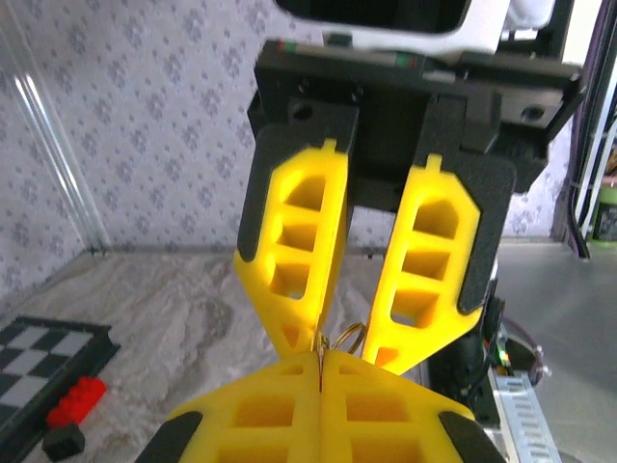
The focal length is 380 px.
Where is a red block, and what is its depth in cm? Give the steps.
Pixel: (73, 407)
Edge pixels: (66, 396), (87, 414)
Span in pixels = sqrt((87 - 66)^2 + (414 - 396)^2) = 28 px
Real span: about 3.6 cm
Distance from the camera = focal length * real span / span in pixels = 380 * 3.6 / 28 = 48.9 cm
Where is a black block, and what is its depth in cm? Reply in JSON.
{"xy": [63, 443], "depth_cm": 41.4}
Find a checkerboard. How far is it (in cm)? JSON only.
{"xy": [45, 354], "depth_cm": 51.7}
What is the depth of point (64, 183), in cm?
81.7
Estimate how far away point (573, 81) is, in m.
0.102
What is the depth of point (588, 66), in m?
0.569
